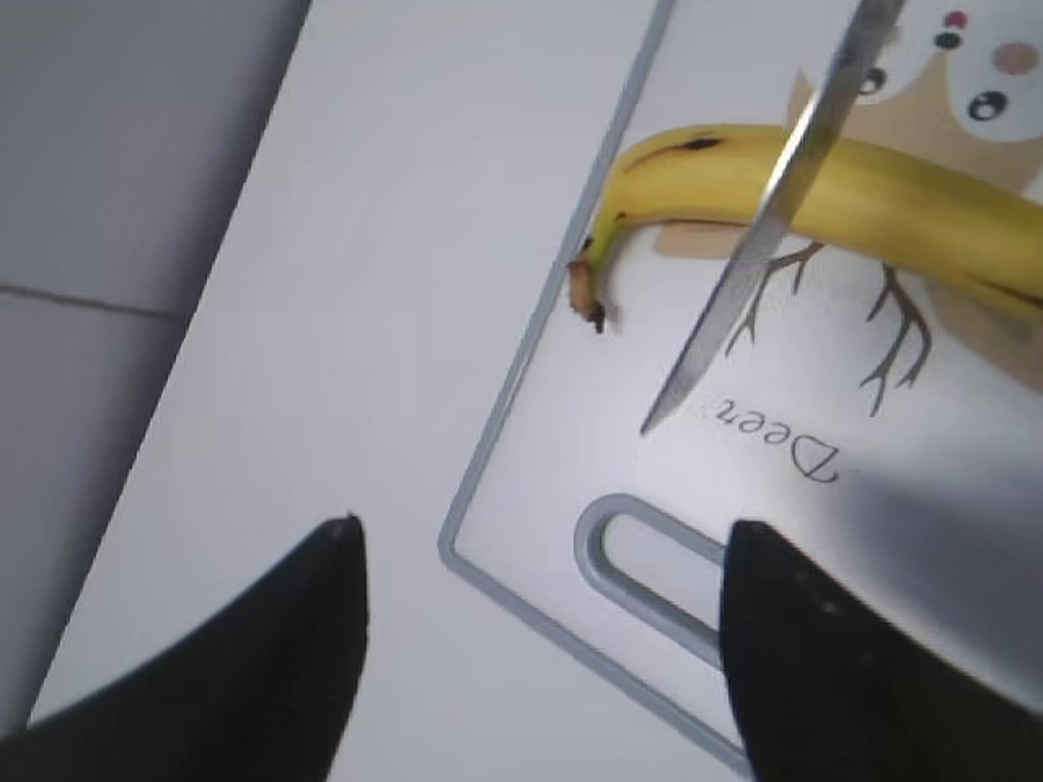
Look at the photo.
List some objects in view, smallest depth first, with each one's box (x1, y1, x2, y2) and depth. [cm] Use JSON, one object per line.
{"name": "yellow banana", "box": [569, 125, 1043, 331], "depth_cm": 24.8}
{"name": "white cutting board", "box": [455, 0, 1043, 741], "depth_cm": 26.6}

